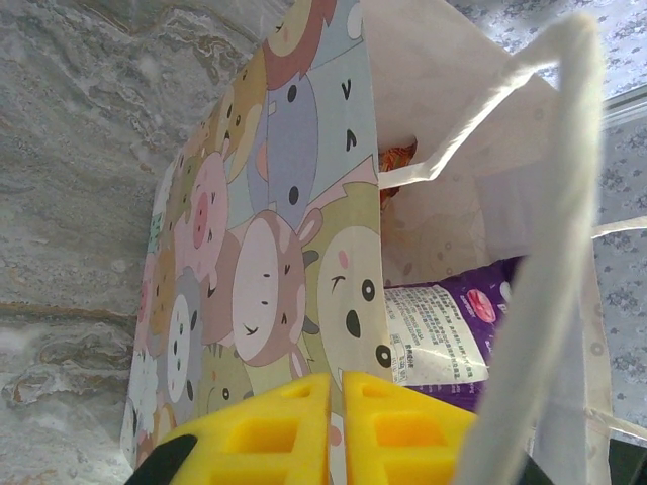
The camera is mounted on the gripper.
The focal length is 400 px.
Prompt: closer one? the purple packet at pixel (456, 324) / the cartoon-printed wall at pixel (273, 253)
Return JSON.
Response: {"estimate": "cartoon-printed wall"}

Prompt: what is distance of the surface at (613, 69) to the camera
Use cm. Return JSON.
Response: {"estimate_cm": 65.7}

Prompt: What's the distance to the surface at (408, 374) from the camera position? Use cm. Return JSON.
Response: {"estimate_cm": 15.2}

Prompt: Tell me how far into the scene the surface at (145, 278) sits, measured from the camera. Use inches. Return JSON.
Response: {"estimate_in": 11.6}

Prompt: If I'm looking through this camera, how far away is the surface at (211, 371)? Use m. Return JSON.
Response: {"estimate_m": 0.164}

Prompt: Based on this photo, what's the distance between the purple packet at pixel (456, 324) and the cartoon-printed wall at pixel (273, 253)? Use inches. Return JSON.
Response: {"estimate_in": 3.2}

